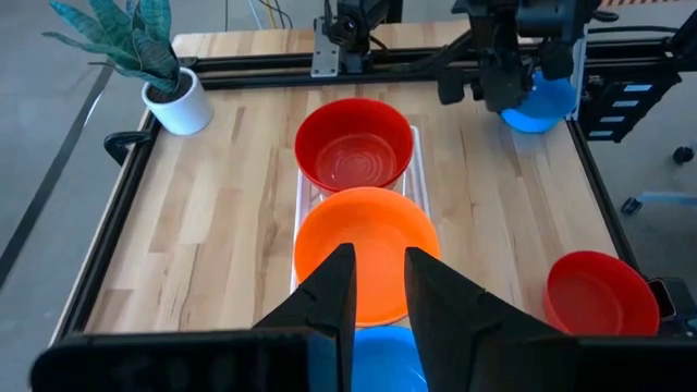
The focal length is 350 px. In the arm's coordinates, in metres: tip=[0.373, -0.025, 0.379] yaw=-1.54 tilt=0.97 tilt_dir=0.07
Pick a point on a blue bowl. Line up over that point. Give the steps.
Blue bowl: at (383, 365)
Where the gripper would land: (378, 376)
Gap right in the image ≈ 0.004 m
Gap up in the image ≈ 0.007 m
Image right, in the arm's axes = (cos(yaw), sin(yaw)) = (cos(-1.54), sin(-1.54)) = (0.031, -1.000)
Image up, in the arm's axes = (-sin(yaw), cos(yaw)) = (1.000, 0.031)
Move = gap right * image right + gap up * image up = 0.004 * (0.031, -1.000) + 0.007 * (1.000, 0.031) = (0.007, -0.004) m
Goal = tip + move = (0.373, -0.025) + (0.007, -0.004) = (0.380, -0.029) m
Length of the move = sqrt(0.007^2 + (-0.004)^2) = 0.008 m
Lined up before the move (within 0.02 m)? 0.008 < 0.02, so yes
